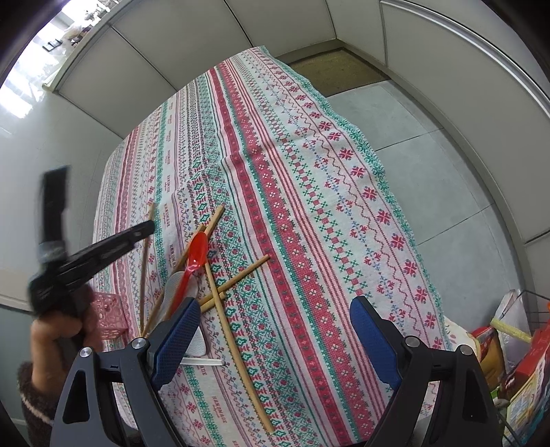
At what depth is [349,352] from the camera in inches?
6.87

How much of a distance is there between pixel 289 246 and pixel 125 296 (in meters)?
0.304

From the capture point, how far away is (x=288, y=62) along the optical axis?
0.778m

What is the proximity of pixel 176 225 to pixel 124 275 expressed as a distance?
156 mm

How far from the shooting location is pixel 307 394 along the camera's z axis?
0.577 ft

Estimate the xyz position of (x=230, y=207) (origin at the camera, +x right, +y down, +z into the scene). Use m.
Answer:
(-0.056, -0.043, 0.256)

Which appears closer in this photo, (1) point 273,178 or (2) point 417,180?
(1) point 273,178

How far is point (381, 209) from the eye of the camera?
0.196 m

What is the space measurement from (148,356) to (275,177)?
0.224 m

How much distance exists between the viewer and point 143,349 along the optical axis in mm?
67

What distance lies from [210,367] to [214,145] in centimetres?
32.2

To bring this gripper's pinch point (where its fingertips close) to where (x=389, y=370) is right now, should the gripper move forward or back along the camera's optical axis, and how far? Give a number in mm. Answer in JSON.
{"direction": "back", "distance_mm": 64}

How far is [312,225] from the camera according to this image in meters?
0.217

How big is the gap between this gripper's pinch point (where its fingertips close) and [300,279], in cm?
8.1

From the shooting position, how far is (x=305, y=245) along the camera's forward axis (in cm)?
21.5

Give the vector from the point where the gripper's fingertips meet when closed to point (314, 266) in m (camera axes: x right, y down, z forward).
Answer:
(0.036, -0.012, 0.077)

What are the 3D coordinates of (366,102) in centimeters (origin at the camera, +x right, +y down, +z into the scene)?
(32.5, -49.9, 59.0)

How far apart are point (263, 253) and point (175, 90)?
98.2cm

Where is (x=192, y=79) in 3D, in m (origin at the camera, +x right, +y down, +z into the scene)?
(-0.382, -0.740, 0.700)

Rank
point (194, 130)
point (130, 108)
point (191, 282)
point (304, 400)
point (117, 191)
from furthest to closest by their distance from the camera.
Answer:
point (130, 108), point (117, 191), point (194, 130), point (191, 282), point (304, 400)

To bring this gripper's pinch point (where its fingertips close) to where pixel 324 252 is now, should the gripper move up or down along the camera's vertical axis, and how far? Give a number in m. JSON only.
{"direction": "up", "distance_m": 0.025}

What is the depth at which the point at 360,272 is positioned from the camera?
0.189 m

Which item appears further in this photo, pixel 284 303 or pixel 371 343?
pixel 284 303

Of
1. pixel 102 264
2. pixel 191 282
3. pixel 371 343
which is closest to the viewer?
pixel 371 343

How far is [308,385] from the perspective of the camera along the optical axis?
178 mm

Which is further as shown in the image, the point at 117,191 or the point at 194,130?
the point at 117,191

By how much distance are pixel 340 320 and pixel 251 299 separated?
9.6 cm
